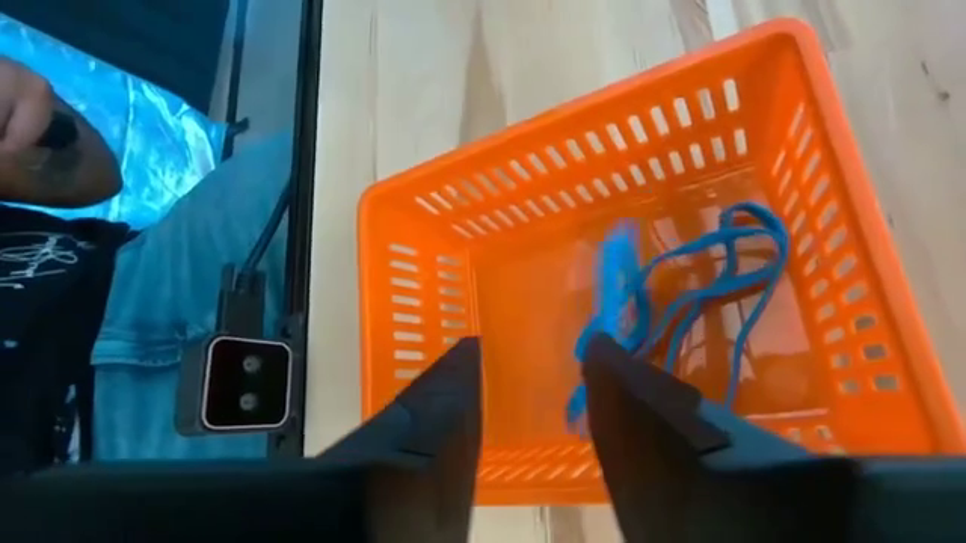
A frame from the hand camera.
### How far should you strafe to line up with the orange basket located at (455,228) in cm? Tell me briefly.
Around 2.7 cm left.

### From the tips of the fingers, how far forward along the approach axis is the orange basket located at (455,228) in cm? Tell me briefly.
10.7 cm ahead.

